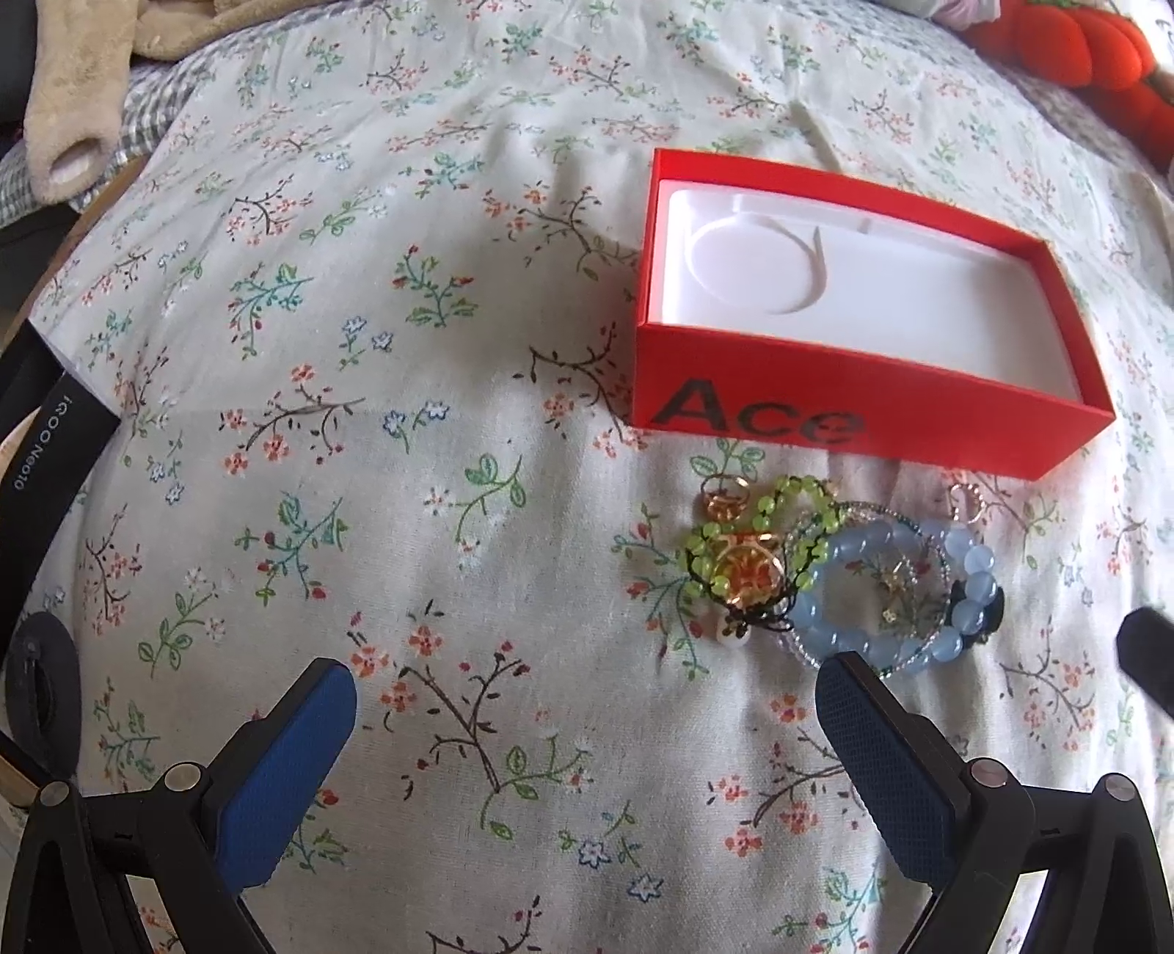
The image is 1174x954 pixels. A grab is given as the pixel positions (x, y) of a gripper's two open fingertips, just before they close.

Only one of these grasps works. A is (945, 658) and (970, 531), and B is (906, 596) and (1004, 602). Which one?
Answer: B

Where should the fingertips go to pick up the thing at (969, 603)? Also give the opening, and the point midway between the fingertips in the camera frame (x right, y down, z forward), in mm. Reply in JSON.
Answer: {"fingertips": [[903, 597], [1007, 611]], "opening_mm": 51, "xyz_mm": [128, 38, 152]}

